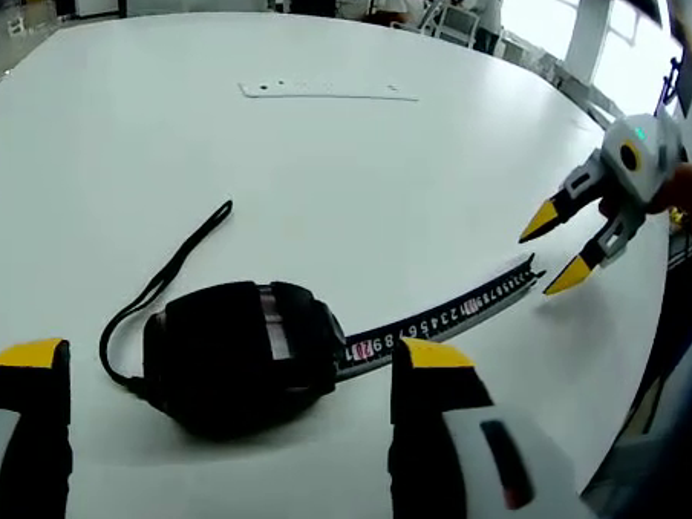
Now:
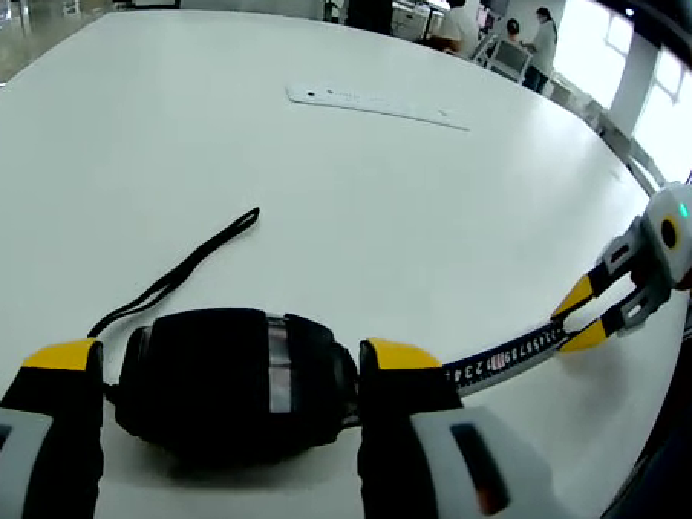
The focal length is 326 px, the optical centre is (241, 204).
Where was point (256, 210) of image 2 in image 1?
[229, 203]
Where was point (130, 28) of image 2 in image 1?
[80, 42]
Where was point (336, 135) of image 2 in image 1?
[293, 123]
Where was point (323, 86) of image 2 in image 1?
[275, 77]
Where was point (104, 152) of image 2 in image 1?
[79, 169]
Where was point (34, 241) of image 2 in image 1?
[28, 263]
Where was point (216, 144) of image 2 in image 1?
[182, 147]
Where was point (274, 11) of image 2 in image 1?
[219, 7]
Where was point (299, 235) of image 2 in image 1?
[271, 219]
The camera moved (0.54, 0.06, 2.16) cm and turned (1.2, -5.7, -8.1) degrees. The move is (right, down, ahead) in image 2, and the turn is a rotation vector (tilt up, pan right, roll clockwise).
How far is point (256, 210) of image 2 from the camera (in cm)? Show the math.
Same point in image 1: (229, 203)
Lens distortion: small
Without the rotation = (229, 203) rotated by (-1.2, 5.7, 8.1) degrees = (261, 210)
Disparity in x = 261 − 256 = 5 px, too small to triangulate
Depth by eye ≈ 24.5 cm
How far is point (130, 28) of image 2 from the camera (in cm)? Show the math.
Same point in image 1: (80, 42)
Lens distortion: too large to triangulate
Depth by eye ≈ 72.9 cm
